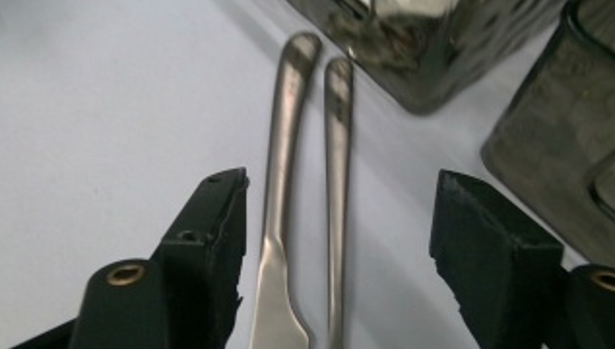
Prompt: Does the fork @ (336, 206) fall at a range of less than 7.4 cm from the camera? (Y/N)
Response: N

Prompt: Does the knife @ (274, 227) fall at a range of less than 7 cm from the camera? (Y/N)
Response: N

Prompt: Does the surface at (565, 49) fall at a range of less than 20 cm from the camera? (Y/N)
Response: Y

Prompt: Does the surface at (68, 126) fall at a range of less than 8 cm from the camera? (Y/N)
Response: N

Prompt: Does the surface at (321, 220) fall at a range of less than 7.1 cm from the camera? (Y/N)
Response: N

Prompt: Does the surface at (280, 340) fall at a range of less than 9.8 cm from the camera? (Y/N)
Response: N

